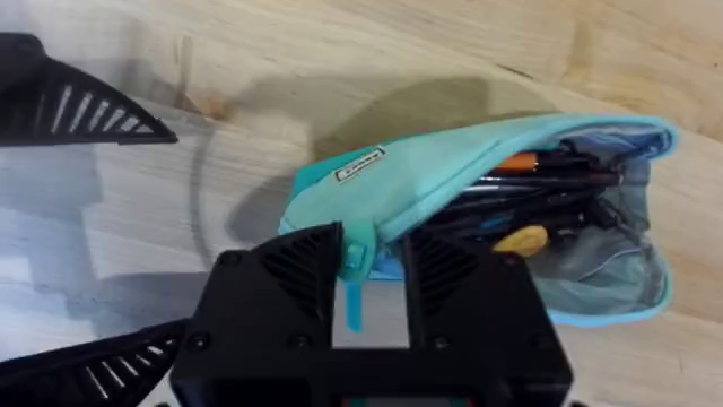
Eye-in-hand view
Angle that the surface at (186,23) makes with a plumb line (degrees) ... 90
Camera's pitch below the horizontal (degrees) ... 78
